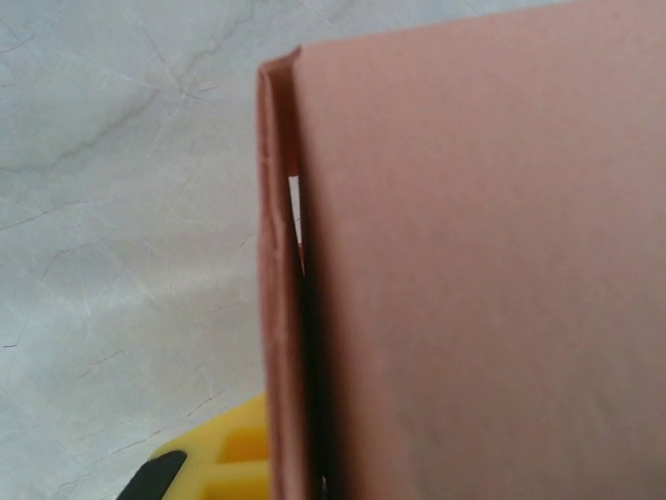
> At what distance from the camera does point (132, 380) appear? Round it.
The z-distance from the camera to point (132, 380) is 15 centimetres.
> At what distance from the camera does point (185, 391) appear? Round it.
The z-distance from the camera to point (185, 391) is 16 centimetres.
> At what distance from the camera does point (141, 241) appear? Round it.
The z-distance from the camera to point (141, 241) is 16 centimetres.
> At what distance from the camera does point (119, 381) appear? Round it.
The z-distance from the camera to point (119, 381) is 15 centimetres.
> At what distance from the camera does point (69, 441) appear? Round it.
The z-distance from the camera to point (69, 441) is 14 centimetres.
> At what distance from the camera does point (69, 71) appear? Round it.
The z-distance from the camera to point (69, 71) is 15 centimetres.
